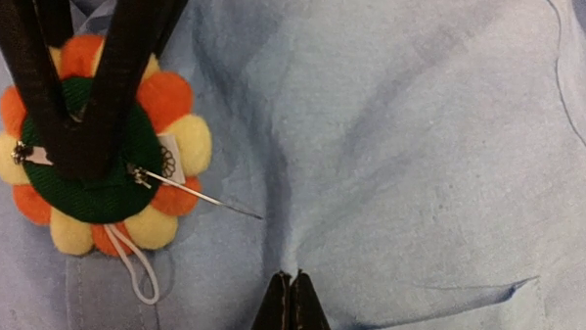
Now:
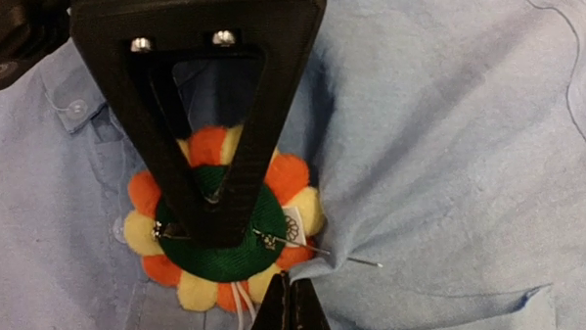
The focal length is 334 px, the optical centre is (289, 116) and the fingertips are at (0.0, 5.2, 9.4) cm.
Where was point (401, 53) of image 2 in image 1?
[372, 9]
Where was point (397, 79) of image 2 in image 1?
[368, 35]
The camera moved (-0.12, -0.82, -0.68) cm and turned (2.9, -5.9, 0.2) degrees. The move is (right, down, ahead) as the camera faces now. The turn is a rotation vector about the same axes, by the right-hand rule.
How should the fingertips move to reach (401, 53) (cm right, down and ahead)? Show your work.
Match in image 1: (372, 9)
Lens distortion: too large to triangulate
Estimated depth ≈ 12.2 cm
Right of the camera ≈ 4.3 cm
Down from the camera ≈ -2.4 cm
From the fingertips = (right, down, depth) − fingertips = (4.3, -2.4, 12.2) − (0.0, 5.2, 9.4) = (4.3, -7.6, 2.8) cm
Between the fingers? no
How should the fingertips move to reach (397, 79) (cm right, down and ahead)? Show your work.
Match in image 1: (368, 35)
Lens distortion: small
Without the rotation = (368, 35) rotated by (-2.9, 5.9, -0.2) degrees = (404, 50)
Shift in y = 50 − 79 = -29 px
Pixels from centre = 50 − 116 = -66 px
Depth = (focal length × move down − pixels from centre × move ahead) ÷ shift = (334 × (-0.82) − (-66) × (-0.68)) ÷ (-29) = (-273.88 − 44.88) ÷ (-29) = -318.76 ÷ (-29) = 11.0 cm
Right of the camera ≈ 3.7 cm
Down from the camera ≈ -1.3 cm
From the fingertips = (right, down, depth) − fingertips = (3.7, -1.3, 11.0) − (0.0, 5.2, 9.4) = (3.7, -6.5, 1.6) cm
Between the fingers? no
